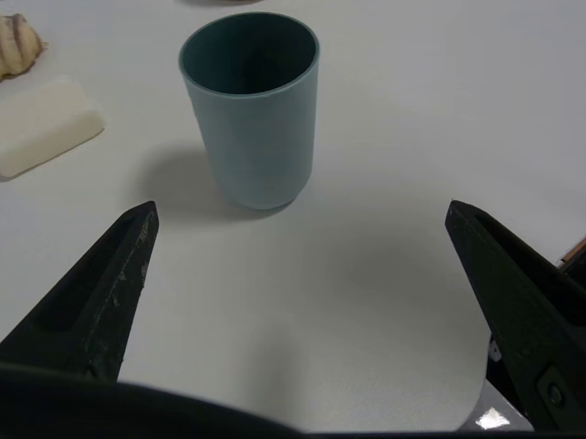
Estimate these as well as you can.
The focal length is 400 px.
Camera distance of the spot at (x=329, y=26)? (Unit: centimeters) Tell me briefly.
Looks like 37.8 cm.
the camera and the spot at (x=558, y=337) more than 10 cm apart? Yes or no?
No.
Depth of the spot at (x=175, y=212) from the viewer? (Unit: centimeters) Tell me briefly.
I'd estimate 27.0 cm.
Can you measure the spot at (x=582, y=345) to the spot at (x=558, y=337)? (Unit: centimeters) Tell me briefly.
Around 0.5 cm, point to point.
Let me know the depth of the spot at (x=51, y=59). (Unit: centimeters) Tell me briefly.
It's about 36.7 cm away.
